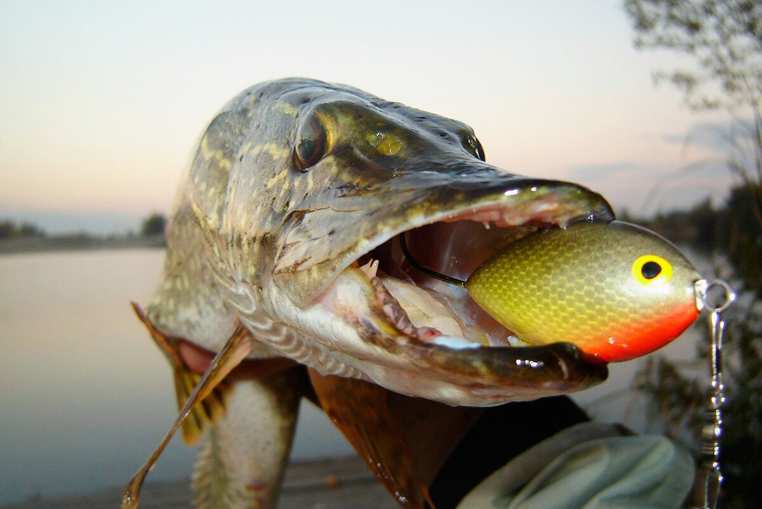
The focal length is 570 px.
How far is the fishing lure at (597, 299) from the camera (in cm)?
16.8
